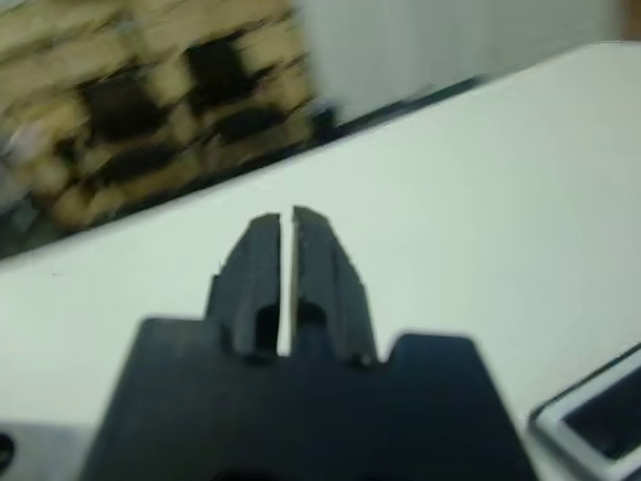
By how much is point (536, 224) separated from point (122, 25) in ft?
7.94

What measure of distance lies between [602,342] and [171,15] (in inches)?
98.16

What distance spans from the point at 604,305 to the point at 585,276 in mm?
34

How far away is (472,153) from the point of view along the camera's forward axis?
56.5 centimetres

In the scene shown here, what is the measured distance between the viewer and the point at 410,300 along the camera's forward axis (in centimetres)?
35.0

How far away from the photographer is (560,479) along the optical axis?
211 millimetres

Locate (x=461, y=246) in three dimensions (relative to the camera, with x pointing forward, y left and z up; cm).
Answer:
(39.8, -13.9, -0.6)

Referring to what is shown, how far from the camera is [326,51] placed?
8.551ft

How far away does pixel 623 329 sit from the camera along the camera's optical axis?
11.08 inches

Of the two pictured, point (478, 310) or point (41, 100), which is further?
point (41, 100)

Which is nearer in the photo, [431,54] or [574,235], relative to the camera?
[574,235]

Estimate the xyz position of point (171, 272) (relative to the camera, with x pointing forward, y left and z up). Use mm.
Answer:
(492, 195, -42)

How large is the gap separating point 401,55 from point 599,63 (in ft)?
7.36

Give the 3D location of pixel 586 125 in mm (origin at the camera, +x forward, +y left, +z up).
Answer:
(545, -348, 151)

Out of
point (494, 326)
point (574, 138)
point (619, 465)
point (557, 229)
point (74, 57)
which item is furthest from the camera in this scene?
point (74, 57)

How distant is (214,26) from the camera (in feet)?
7.28

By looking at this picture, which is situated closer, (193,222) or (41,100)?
(193,222)

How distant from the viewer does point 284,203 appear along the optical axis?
1.902ft

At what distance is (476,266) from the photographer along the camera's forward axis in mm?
369

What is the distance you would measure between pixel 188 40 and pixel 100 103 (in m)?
0.62

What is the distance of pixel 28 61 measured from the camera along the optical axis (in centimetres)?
200.5

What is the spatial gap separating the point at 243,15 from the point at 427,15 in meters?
1.22

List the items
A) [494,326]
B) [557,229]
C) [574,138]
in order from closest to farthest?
1. [494,326]
2. [557,229]
3. [574,138]
